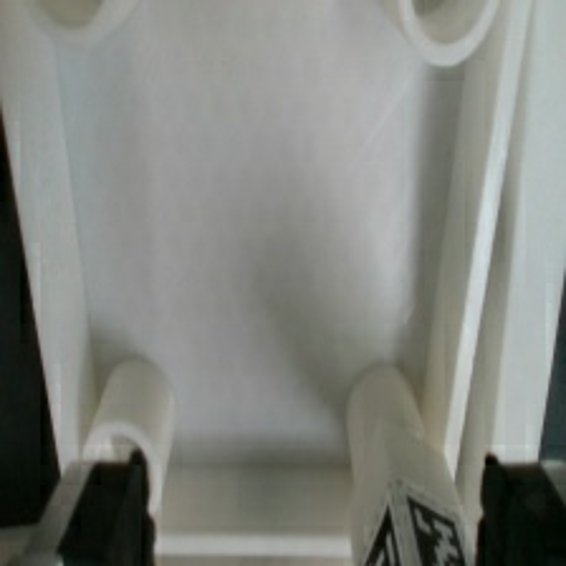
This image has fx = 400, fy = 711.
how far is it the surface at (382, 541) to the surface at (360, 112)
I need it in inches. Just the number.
3.5

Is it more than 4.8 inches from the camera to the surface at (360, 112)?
Yep.

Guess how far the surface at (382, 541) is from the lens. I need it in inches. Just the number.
5.6

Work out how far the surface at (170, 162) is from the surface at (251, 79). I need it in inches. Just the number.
1.5

